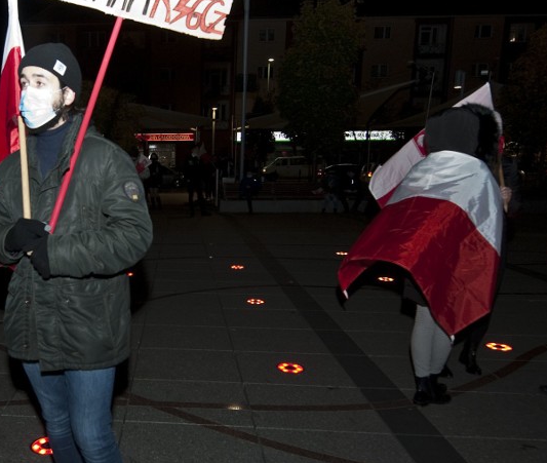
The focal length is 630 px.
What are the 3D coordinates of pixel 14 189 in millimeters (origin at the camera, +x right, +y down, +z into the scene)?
(-1063, -172, 2696)

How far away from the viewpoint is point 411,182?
4.17m

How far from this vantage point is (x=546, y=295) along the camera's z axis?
25.6 feet

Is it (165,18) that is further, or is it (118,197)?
(165,18)

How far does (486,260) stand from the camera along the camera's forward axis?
4013 millimetres

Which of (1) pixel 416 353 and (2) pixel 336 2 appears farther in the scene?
(2) pixel 336 2

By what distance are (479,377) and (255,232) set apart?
9.17 m

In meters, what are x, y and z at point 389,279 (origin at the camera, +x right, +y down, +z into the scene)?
(1.59, 0.66, 8.45)

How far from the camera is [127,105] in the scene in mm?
26111

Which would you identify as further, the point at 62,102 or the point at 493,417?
the point at 493,417

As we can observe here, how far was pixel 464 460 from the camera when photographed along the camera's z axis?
3.53 meters

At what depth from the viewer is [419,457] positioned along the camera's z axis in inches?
140

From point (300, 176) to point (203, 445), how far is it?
30952mm

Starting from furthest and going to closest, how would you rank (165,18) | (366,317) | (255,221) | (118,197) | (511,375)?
(255,221), (366,317), (511,375), (165,18), (118,197)

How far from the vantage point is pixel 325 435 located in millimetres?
3853

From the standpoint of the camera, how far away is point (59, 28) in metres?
47.2

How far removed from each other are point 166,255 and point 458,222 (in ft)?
23.6

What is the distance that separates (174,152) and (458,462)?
146 feet

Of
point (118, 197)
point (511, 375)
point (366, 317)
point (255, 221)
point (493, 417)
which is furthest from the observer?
point (255, 221)

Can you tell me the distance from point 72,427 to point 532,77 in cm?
2498

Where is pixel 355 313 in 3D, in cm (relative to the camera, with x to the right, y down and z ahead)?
(91, 91, 688)

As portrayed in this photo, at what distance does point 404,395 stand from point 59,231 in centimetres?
295

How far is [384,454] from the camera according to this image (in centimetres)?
360
